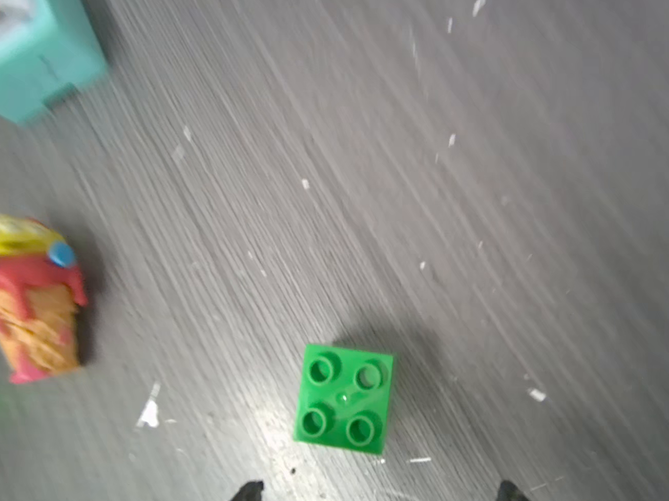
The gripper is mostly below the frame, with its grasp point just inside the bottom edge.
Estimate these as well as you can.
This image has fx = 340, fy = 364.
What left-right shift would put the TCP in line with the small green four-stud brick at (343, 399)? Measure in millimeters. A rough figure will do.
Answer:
left: 15 mm
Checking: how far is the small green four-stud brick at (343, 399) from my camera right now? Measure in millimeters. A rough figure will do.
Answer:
117 mm
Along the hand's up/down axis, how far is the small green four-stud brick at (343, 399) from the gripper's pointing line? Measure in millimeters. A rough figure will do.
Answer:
up: 8 mm
